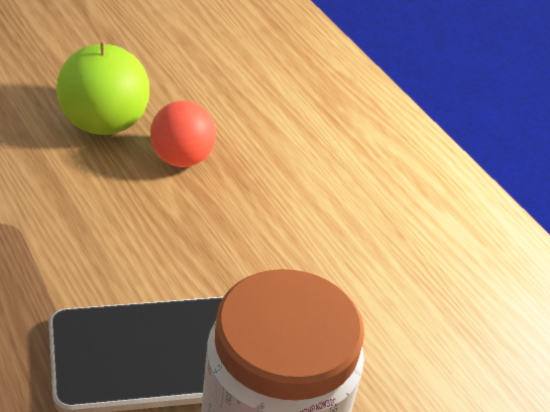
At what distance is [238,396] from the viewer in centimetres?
42.2

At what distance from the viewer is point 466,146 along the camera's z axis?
1.915m

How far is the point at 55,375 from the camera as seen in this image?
0.541 metres

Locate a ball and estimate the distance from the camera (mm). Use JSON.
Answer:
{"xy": [183, 133], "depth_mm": 654}

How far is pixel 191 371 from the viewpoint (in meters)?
0.551

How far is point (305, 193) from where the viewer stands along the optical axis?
2.225ft

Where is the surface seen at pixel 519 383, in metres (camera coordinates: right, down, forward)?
(0.137, 0.100, 0.582)

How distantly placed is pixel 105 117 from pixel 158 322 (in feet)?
0.527

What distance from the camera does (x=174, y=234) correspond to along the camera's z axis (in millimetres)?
639

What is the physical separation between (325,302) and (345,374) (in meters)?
0.034

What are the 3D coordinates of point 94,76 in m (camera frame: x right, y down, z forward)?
(-0.114, -0.082, 0.661)

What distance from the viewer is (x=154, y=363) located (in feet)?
1.814

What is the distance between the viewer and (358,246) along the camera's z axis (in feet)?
2.126

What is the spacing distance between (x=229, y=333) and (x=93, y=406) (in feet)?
0.466

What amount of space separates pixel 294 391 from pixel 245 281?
0.056 metres

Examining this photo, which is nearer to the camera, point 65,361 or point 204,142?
point 65,361

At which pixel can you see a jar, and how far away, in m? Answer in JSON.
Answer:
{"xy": [277, 402], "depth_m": 0.419}
